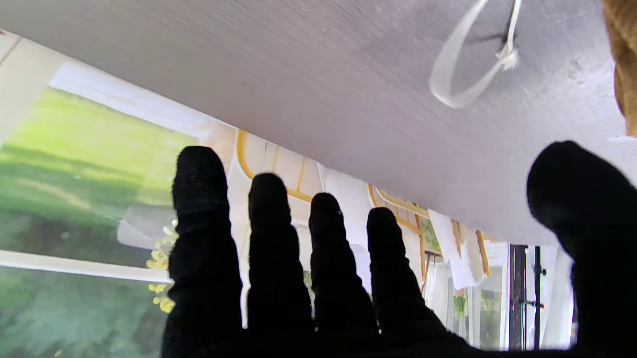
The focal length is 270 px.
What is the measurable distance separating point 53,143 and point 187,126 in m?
0.13

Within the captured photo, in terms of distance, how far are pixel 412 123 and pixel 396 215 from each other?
1.182 ft

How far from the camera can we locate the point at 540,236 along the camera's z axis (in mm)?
647

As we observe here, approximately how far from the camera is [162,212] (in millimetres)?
322

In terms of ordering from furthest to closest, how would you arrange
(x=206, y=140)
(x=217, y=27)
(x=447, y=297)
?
(x=447, y=297) → (x=206, y=140) → (x=217, y=27)

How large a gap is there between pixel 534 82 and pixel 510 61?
0.097ft

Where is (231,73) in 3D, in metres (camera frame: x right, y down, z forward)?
(-0.085, -0.093, 0.246)

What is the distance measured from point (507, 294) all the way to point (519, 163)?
0.93 m

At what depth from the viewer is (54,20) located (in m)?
0.22

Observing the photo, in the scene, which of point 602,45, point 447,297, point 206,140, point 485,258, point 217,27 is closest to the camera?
point 602,45

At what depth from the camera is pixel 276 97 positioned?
10.74 inches

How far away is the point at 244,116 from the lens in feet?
1.08

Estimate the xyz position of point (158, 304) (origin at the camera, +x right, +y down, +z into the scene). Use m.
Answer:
(-0.189, 0.145, 0.306)

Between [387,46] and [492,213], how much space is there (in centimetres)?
48.5

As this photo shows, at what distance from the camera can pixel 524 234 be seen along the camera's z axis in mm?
658

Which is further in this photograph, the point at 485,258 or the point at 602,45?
the point at 485,258

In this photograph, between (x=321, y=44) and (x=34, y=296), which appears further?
(x=34, y=296)

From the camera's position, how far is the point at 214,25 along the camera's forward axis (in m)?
0.19

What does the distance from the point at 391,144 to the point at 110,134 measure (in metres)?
0.32

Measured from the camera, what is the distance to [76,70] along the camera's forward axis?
29.0 centimetres

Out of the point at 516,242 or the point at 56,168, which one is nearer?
the point at 56,168

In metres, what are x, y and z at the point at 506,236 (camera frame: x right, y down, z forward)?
(0.485, 0.162, 0.725)

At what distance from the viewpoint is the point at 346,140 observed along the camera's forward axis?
13.45 inches
